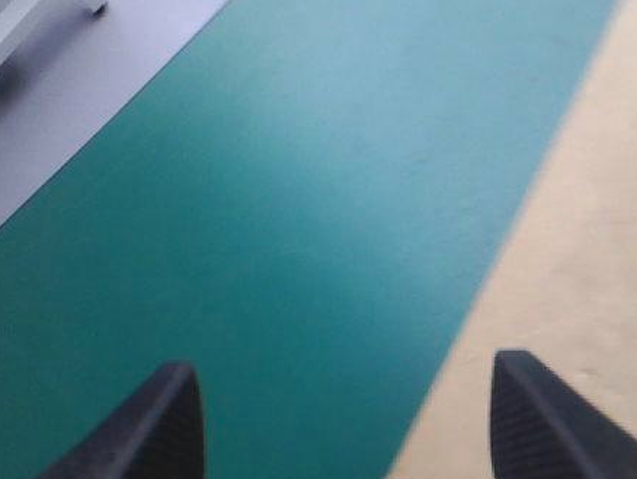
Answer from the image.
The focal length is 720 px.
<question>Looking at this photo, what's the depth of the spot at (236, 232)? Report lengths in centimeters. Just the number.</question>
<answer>54.7</answer>
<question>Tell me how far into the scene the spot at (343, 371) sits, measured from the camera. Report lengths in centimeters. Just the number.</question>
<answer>47.5</answer>
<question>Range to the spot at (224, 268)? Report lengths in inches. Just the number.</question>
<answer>21.3</answer>
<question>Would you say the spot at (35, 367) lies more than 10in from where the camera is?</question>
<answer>Yep</answer>
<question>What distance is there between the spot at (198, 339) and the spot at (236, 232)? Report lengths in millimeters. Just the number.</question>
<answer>84</answer>
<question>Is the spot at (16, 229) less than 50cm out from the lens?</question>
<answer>Nope</answer>
